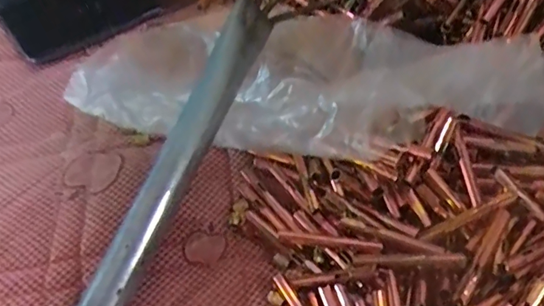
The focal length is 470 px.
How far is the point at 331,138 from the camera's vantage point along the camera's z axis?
0.28 meters

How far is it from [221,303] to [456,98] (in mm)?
188

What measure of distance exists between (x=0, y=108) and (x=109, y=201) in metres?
0.12

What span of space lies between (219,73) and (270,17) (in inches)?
2.78

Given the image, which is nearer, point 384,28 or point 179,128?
point 179,128

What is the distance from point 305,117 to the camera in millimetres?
283

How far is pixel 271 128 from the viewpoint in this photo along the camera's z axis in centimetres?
29.1

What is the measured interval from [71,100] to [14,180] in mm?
64

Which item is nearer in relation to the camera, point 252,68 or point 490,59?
point 490,59

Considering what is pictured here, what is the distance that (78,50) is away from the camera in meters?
0.38

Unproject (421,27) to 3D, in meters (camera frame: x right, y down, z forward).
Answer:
(0.110, -0.092, 0.341)

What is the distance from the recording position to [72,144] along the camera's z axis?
1.091ft

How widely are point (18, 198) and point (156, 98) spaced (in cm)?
10.9

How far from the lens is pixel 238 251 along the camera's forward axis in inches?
11.11

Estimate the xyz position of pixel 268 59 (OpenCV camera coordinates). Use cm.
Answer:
(-0.3, -6.5, 32.8)

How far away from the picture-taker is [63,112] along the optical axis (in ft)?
1.15

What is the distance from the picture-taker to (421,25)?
34.0cm

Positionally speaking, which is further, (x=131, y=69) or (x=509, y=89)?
(x=131, y=69)

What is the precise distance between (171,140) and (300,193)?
0.276 feet

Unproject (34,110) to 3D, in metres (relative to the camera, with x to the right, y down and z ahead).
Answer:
(-0.169, -0.030, 0.342)

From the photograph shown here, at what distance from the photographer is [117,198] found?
0.30 m
